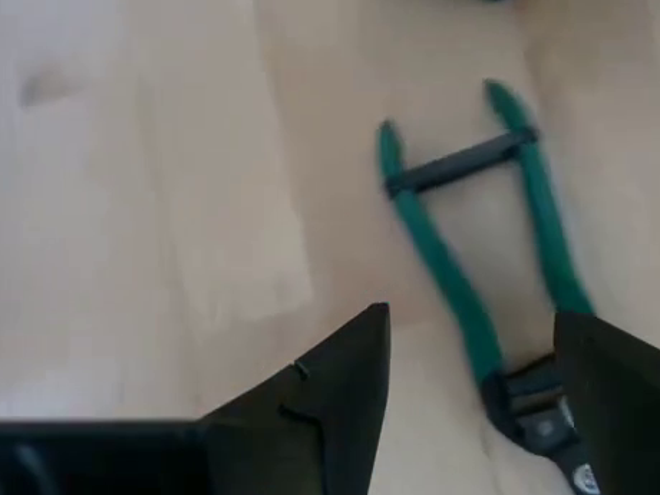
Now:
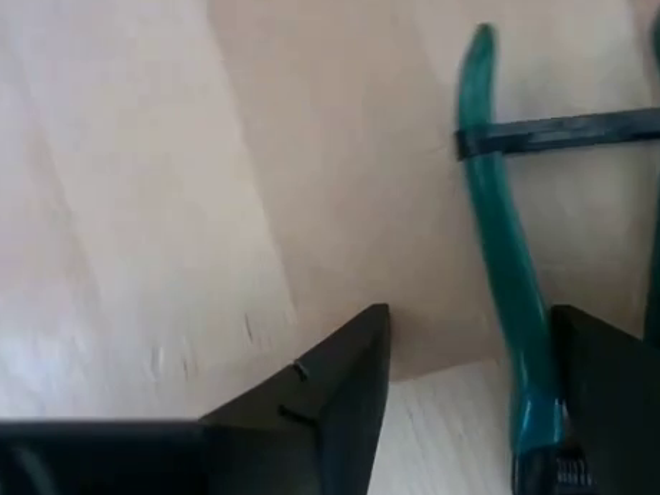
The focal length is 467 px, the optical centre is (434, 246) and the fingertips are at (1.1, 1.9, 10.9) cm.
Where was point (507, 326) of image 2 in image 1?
[447, 294]
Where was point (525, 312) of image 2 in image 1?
[456, 288]
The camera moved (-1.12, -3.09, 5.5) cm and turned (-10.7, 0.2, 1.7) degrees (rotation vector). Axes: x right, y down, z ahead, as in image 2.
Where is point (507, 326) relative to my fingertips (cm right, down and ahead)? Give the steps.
Same point in image 1: (447, 294)
Lens distortion: small
Corrected for the turn = (447, 294) rotated by (10.7, -0.2, -1.7) degrees = (445, 206)
Disparity in y = 206 - 326 = -120 px
Pixels from centre = 206 - 246 = -40 px
Depth = (focal length * move down - pixels from centre * move ahead) / disparity = (467 * (-3.09) - (-40) * 5.5) / (-120) = (-1443.03 - (-220)) / (-120) = -1223.03 / (-120) = 10.2 cm
Right of the camera = (x - centre x) * depth / focal length = (507 - 434) * 10.2 / 467 = 1.6 cm
Down from the camera = (y - centre y) * depth / focal length = (326 - 246) * 10.2 / 467 = 1.7 cm
Offset = (right, down, depth) - fingertips = (1.6, 1.7, 10.2) - (1.1, 1.9, 10.9) = (0.5, -0.2, -0.7) cm
Between the fingers? yes
